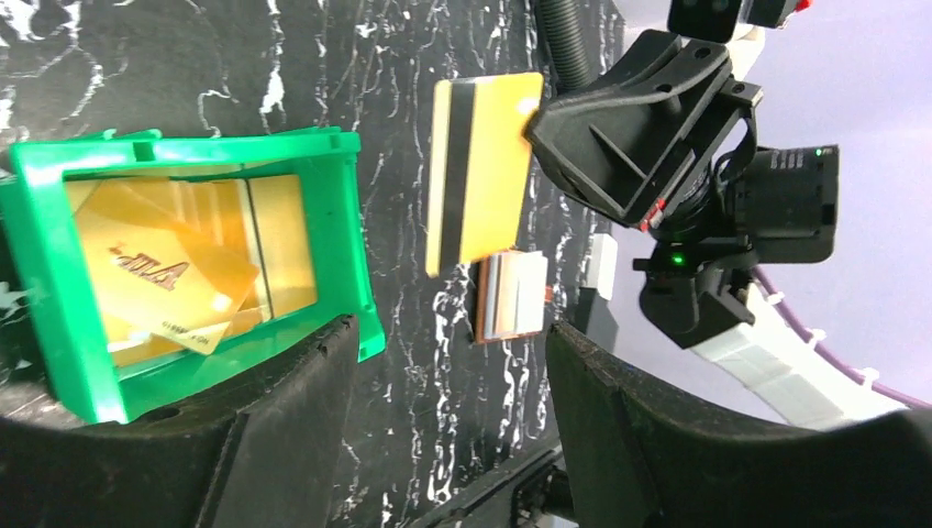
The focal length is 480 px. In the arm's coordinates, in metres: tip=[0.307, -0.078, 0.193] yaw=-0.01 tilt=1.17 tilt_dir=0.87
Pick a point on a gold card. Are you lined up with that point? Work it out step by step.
Gold card: pixel (173, 281)
Where the gripper would land, going straight down: (181, 286)
Offset right in the picture: about -0.004 m
Offset up in the picture: about 0.003 m
Picture right, in the arm's axes = (cos(yaw), sin(yaw)) = (cos(-0.01), sin(-0.01)) = (1.000, -0.010)
Picture up, in the arm's axes = (-sin(yaw), cos(yaw)) = (0.010, 1.000)
Move = offset right * picture right + offset up * picture up = -0.004 * (1.000, -0.010) + 0.003 * (0.010, 1.000) = (-0.004, 0.003) m
Target = tip + move = (0.307, -0.078) + (-0.004, 0.003) = (0.303, -0.075) m
Length of the move = sqrt((-0.004)^2 + 0.003^2) = 0.005 m
Lined up (within 0.02 m)? 0.005 < 0.02, so yes
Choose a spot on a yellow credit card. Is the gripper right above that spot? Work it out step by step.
Yellow credit card: pixel (484, 105)
Where the gripper would land, going straight down: (181, 286)
Offset right in the picture: about 0.046 m
Offset up in the picture: about 0.078 m
Picture right, in the arm's axes = (cos(yaw), sin(yaw)) = (cos(-0.01), sin(-0.01)) = (1.000, -0.010)
Picture up, in the arm's axes = (-sin(yaw), cos(yaw)) = (0.010, 1.000)
Move = offset right * picture right + offset up * picture up = 0.046 * (1.000, -0.010) + 0.078 * (0.010, 1.000) = (0.047, 0.078) m
Target = tip + move = (0.307, -0.078) + (0.047, 0.078) = (0.354, 0.000) m
Length of the move = sqrt(0.047^2 + 0.078^2) = 0.091 m
Lined up (within 0.02 m)? 0.091 >= 0.02, so no
